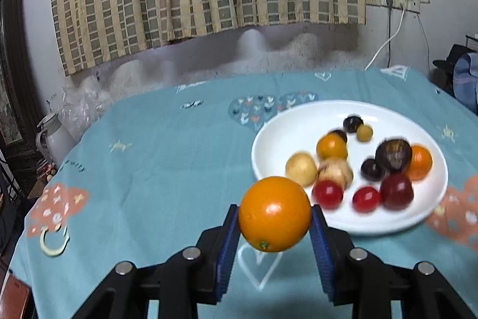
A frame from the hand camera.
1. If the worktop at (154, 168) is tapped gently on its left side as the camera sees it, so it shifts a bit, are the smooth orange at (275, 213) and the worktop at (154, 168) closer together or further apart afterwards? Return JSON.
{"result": "closer together"}
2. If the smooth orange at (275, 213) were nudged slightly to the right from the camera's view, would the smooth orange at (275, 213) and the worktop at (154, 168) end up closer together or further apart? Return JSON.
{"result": "further apart"}
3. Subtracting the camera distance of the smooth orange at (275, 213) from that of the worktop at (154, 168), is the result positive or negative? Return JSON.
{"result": "positive"}
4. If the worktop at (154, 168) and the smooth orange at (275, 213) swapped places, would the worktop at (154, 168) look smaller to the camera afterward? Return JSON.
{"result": "no"}
